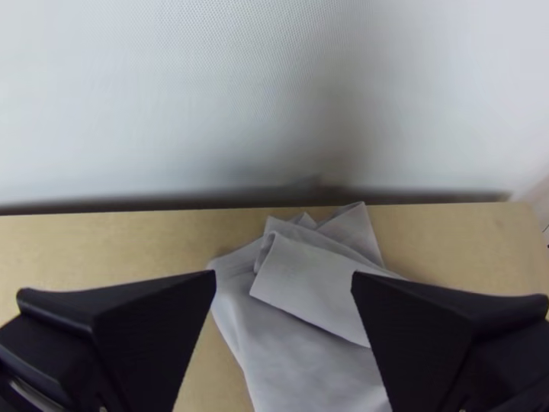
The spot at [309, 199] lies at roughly 27.3 centimetres from the camera.
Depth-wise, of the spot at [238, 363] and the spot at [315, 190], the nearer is the spot at [238, 363].
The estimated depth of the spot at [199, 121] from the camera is 15.5 centimetres.
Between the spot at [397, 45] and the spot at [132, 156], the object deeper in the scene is the spot at [132, 156].
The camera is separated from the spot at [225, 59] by 12.2 centimetres.
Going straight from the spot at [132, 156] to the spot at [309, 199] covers 17.7 centimetres.
